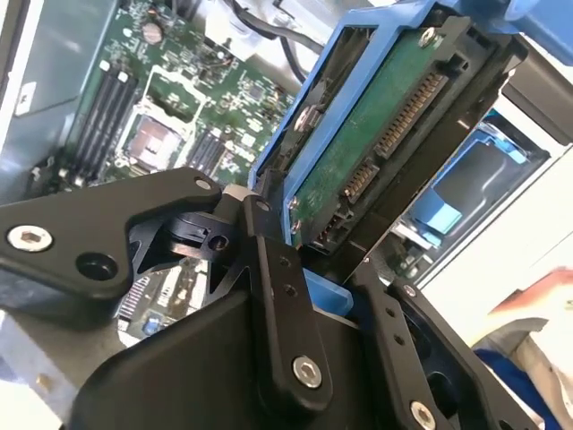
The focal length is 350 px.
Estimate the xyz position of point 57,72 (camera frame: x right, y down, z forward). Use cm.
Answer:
(-21.4, -13.6, 32.7)

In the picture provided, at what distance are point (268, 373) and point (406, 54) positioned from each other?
0.302 ft

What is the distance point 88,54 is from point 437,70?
39.7 cm

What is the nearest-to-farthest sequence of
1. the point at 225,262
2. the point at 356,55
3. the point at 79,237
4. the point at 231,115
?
the point at 79,237 < the point at 225,262 < the point at 356,55 < the point at 231,115

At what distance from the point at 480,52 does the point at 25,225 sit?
10.5 cm

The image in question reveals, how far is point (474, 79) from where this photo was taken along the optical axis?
0.09 metres

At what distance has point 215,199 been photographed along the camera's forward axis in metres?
0.10

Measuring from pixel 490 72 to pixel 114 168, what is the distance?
0.46 meters

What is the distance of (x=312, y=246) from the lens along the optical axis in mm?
107

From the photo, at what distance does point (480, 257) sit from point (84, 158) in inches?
23.62

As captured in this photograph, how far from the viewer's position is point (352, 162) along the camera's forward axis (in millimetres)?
103

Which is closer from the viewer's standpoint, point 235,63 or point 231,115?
point 235,63

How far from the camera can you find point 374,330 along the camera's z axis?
0.09 m

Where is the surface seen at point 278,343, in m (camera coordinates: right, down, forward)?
(-0.002, 0.023, 0.065)

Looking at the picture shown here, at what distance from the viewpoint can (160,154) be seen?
44.5cm

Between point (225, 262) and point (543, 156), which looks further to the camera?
point (543, 156)

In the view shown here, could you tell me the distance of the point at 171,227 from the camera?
0.09 m

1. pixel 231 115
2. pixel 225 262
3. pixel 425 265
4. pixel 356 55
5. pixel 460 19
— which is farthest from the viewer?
pixel 231 115

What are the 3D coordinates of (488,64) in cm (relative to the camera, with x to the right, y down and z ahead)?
(4.9, -3.7, 8.5)

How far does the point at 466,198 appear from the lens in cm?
36.9

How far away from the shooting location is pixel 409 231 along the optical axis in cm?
34.8

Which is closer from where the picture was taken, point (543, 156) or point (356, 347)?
point (356, 347)

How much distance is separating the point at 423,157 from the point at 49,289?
0.289 ft
